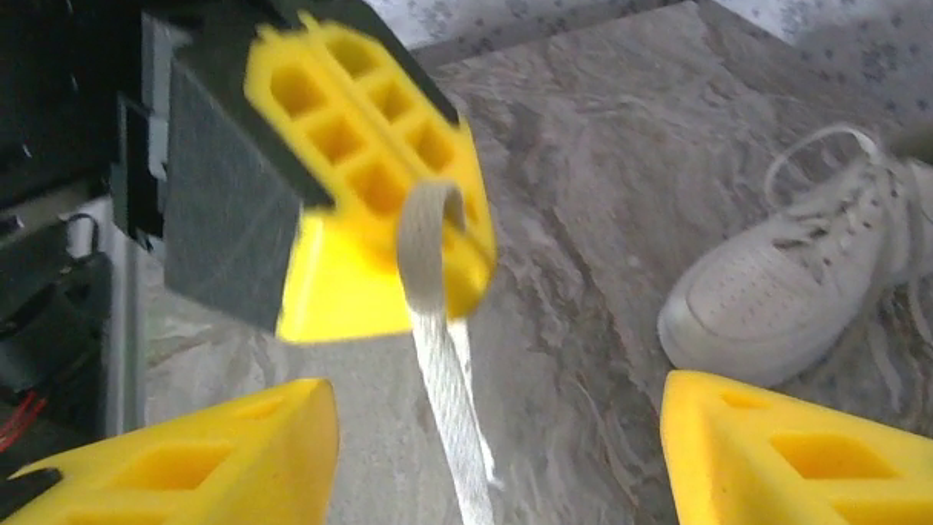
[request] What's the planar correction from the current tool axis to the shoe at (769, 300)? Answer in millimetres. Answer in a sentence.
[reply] Aligning the claw with the shoe at (769, 300) in the gripper frame takes 171 mm right and 155 mm down.
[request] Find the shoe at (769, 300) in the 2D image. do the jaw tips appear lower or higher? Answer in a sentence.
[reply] The jaw tips are lower in the 2D image.
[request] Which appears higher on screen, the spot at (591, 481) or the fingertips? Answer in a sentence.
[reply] The fingertips are higher in the picture.
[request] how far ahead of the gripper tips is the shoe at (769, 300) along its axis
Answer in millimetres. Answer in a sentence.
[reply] The along-axis distance from the fingertips to the shoe at (769, 300) works out to 232 mm.
